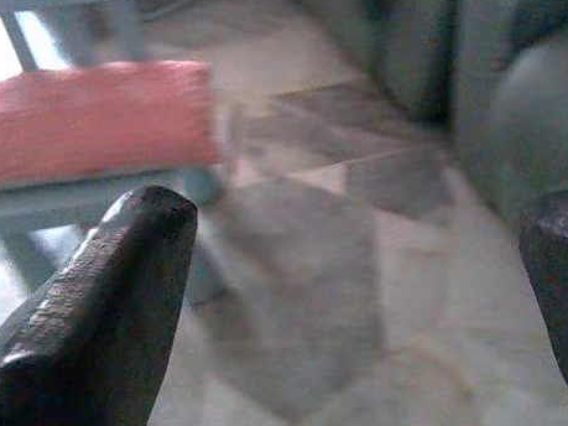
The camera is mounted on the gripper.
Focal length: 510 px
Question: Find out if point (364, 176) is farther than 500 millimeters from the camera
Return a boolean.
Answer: True

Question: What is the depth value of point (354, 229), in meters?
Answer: 0.992 meters, roughly.

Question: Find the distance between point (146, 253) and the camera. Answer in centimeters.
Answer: I'd say 7.9 centimeters.

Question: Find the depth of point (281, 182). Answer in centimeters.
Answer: 110.1 centimeters from the camera.

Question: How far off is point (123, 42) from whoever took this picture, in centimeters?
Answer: 84.9 centimeters, roughly.

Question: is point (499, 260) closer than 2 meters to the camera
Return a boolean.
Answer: True

